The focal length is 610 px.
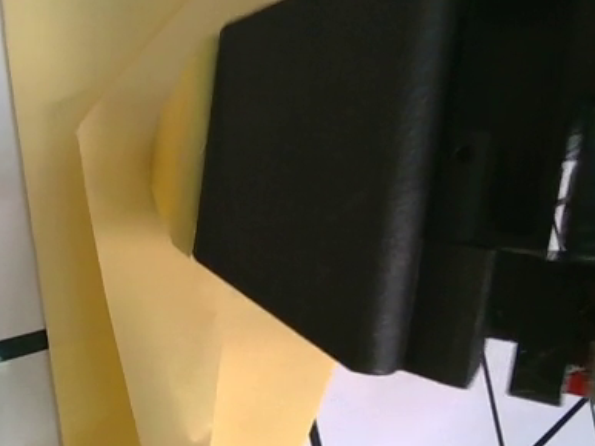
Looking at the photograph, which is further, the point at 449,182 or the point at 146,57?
the point at 146,57

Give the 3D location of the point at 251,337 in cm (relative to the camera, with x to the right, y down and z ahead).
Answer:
(-1.2, 2.9, 15.4)

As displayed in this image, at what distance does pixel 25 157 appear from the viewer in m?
0.12

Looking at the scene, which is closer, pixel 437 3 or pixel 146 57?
pixel 437 3

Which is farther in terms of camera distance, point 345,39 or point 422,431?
point 422,431

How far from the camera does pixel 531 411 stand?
0.844 feet

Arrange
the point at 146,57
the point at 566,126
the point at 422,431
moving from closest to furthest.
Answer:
the point at 566,126
the point at 146,57
the point at 422,431

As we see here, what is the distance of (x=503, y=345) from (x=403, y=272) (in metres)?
0.19

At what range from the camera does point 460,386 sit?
8.3 cm

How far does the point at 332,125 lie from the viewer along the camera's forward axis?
85 mm

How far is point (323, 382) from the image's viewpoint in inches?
6.64

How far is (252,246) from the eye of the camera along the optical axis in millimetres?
92

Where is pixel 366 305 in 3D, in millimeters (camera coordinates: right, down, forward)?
(9, 11, 82)

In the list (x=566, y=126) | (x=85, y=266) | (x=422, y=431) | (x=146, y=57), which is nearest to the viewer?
(x=566, y=126)

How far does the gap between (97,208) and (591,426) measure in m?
0.28

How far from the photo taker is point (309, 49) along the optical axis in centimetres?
8.8

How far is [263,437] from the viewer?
0.494 feet

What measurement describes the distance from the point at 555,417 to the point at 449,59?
242 mm

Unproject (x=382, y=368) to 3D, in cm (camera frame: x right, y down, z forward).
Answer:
(1.2, 2.0, 8.3)

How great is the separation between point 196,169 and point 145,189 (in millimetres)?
48

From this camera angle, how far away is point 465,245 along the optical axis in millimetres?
83
